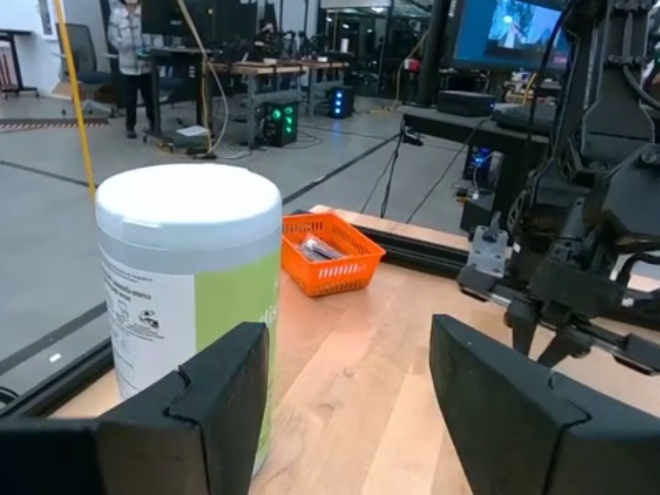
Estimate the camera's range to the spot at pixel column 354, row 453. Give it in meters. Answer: 0.357 meters
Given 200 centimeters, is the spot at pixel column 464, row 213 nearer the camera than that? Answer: nope
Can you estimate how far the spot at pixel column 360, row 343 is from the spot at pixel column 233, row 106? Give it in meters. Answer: 4.710 meters
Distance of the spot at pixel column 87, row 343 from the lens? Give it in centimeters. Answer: 170.0 centimeters
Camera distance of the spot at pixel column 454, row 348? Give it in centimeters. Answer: 9.1 centimeters
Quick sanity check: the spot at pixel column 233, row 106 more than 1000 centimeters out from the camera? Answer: nope
